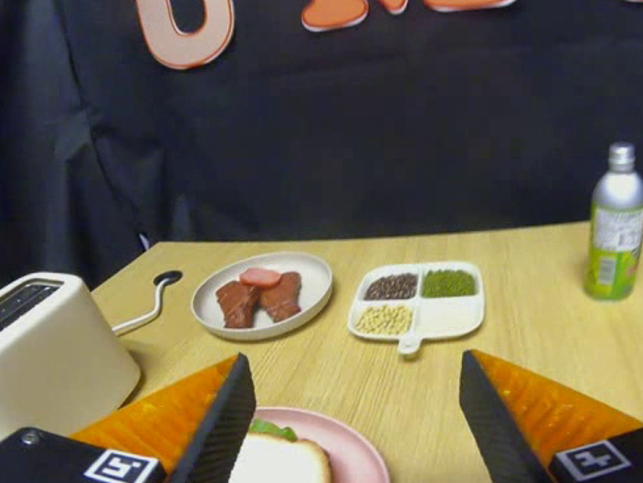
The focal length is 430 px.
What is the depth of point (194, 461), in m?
0.08
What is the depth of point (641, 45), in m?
0.54
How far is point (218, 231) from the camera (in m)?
1.03
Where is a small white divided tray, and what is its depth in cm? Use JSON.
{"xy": [444, 315], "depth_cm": 45.7}
